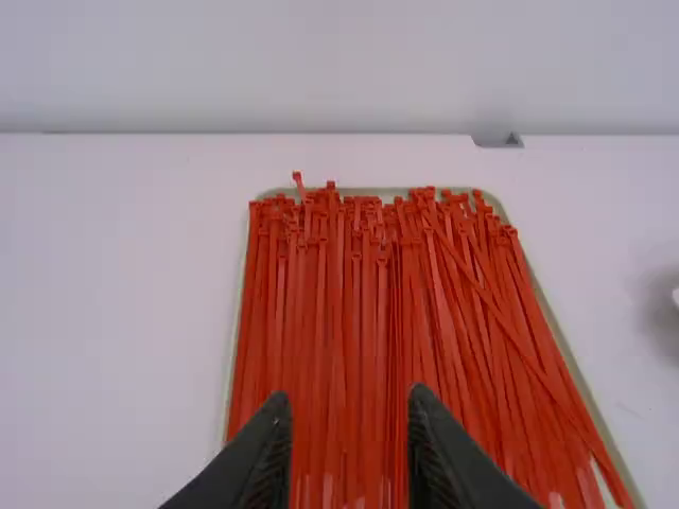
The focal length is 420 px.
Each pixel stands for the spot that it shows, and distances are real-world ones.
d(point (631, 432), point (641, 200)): 30 centimeters
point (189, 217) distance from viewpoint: 42 centimeters
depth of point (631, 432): 29 centimeters
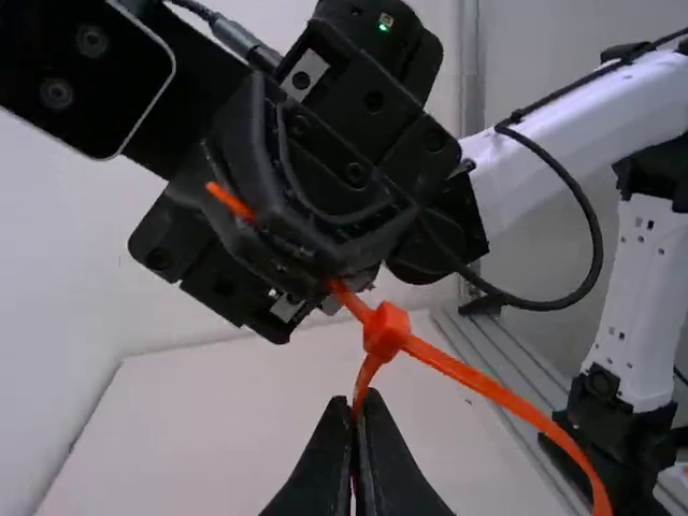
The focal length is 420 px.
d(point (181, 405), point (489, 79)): 85 centimeters
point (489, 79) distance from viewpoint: 82 centimeters
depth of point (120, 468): 63 centimeters
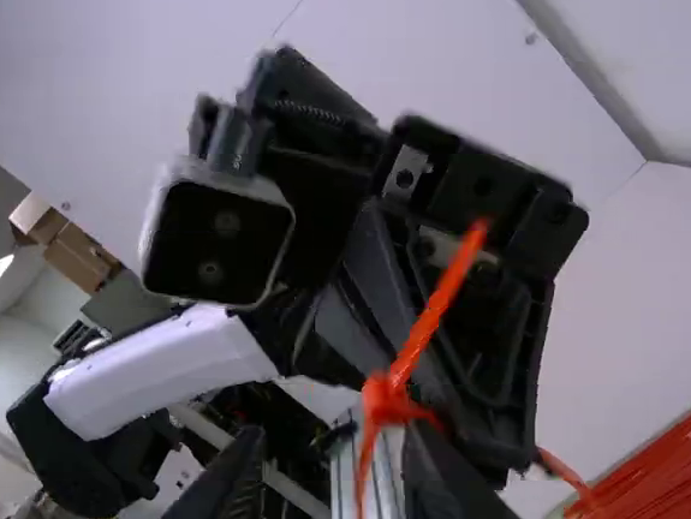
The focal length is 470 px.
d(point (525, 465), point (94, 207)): 87 centimeters
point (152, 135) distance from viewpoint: 78 centimeters
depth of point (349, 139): 21 centimeters
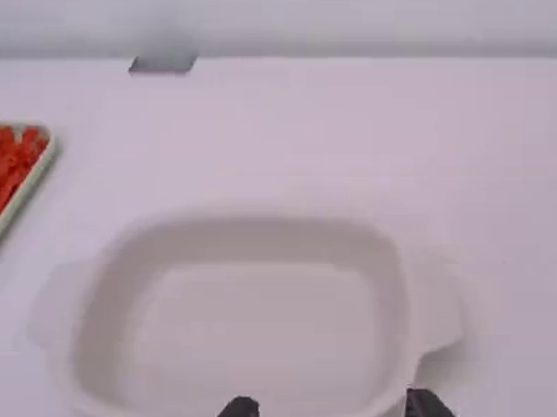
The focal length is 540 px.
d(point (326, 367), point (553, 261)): 17 centimeters
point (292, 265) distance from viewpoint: 36 centimeters
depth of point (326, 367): 31 centimeters
